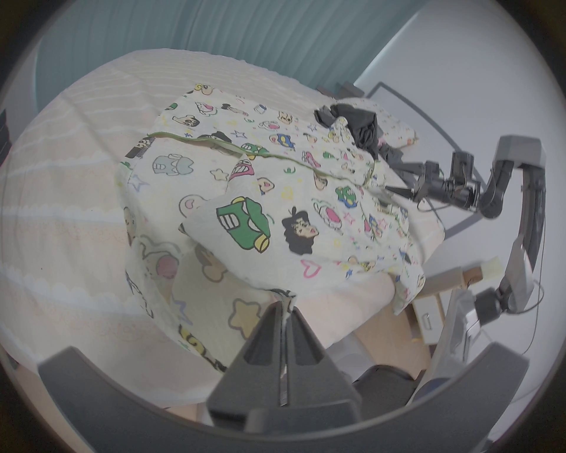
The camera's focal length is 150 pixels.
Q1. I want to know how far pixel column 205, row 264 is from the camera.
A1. 0.107 meters.

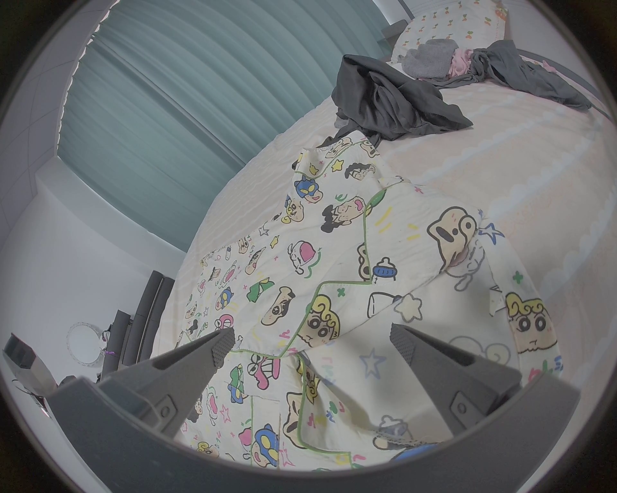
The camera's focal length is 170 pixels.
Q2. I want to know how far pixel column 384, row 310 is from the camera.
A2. 0.116 meters.

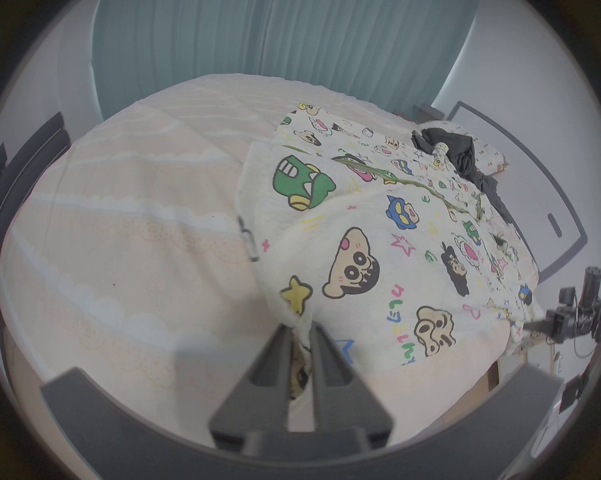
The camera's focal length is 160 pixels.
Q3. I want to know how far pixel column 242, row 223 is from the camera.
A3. 0.104 meters.

